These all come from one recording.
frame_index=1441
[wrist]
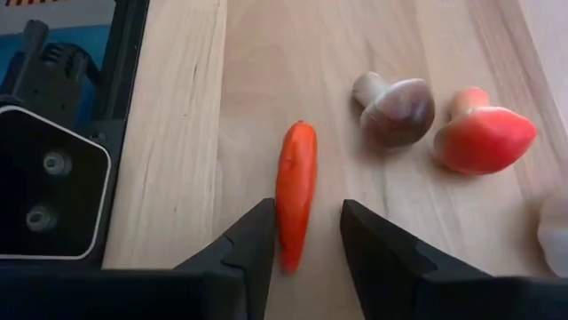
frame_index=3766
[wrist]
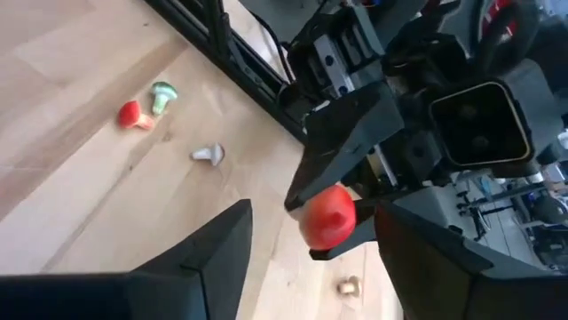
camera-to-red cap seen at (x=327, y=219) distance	11.8cm
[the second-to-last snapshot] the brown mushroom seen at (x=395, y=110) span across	2.3cm
